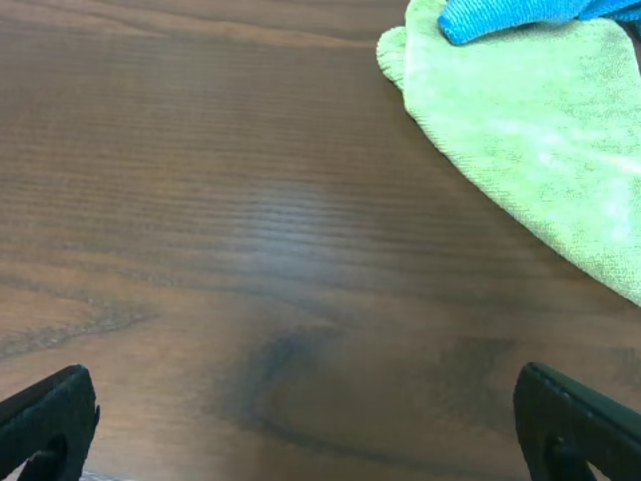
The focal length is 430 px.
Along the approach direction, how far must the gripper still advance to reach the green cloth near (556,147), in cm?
around 15.1 cm
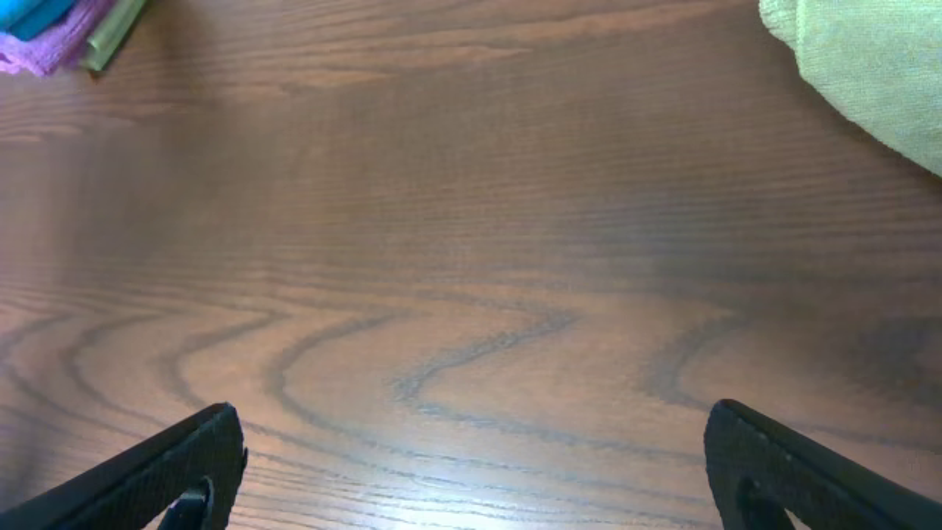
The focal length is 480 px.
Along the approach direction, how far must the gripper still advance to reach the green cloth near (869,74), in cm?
around 17.3 cm
